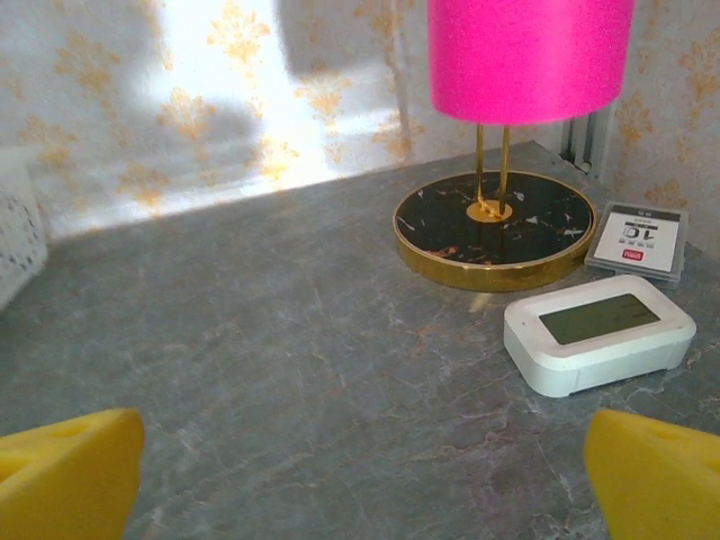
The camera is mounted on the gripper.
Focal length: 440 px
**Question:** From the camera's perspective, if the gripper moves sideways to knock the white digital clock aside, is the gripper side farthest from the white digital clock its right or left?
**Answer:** left

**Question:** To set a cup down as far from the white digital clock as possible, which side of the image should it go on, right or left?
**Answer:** left

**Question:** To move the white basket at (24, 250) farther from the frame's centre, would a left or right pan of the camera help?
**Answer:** right

